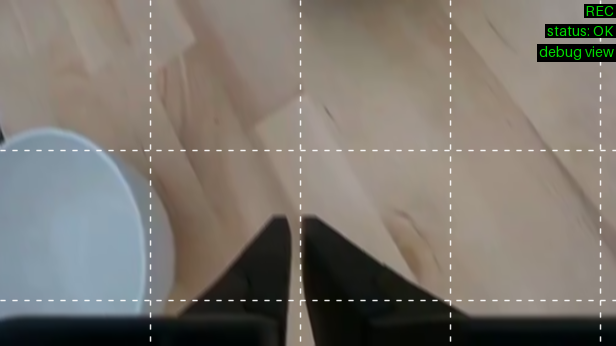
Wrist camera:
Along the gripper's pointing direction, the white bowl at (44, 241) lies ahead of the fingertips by 0.143 m.
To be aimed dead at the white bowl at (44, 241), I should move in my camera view down.
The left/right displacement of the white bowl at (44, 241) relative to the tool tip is 0.162 m to the left.
